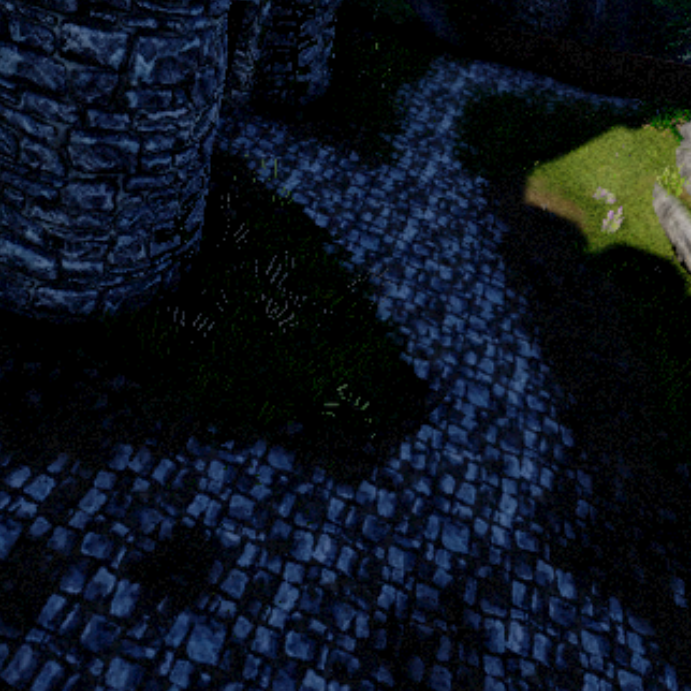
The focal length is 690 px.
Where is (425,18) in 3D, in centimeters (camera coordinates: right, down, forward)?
(267, -1116, 2236)

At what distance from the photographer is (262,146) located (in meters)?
15.1

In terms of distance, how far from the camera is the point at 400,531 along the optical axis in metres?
10.4

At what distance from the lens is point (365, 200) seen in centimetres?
1508

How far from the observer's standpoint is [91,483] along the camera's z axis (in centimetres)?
910

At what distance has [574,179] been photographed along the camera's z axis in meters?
18.6

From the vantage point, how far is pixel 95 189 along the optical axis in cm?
898

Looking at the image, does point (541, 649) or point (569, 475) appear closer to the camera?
point (541, 649)

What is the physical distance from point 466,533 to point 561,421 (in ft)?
10.7

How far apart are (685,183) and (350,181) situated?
8.98m

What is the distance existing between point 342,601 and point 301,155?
32.1ft

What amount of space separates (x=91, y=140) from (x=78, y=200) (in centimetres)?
105

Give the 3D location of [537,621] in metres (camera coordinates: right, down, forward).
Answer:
(2.54, 3.65, 10.13)

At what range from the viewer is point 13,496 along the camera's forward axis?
28.3 feet

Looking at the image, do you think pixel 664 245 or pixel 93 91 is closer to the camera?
pixel 93 91

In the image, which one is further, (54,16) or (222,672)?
(222,672)

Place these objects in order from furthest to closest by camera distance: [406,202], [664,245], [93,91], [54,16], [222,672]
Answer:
[664,245], [406,202], [222,672], [93,91], [54,16]

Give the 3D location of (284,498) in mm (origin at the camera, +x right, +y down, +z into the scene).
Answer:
(-916, 2094, 9998)

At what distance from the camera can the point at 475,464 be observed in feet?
37.7

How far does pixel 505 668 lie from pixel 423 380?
4.49m

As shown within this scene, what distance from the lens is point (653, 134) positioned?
63.6 feet

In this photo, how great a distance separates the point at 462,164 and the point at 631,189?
4599 mm

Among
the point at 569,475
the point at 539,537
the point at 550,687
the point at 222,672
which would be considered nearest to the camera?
the point at 222,672
